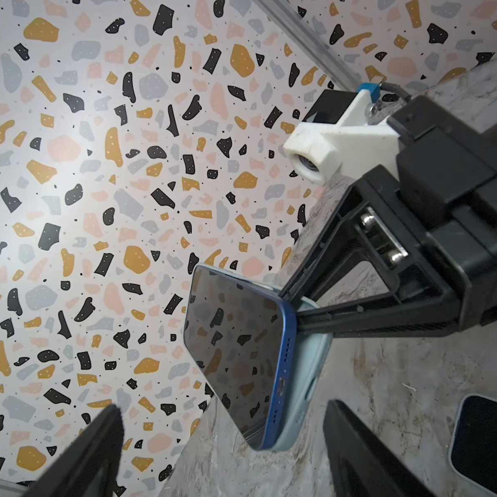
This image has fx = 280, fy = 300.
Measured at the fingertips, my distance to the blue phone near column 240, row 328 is 7 centimeters.
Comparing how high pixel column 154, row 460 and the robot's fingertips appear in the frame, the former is lower.
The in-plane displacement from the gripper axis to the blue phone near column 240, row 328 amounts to 1 centimeter right and 2 centimeters down.
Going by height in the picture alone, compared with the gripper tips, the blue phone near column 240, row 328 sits higher.
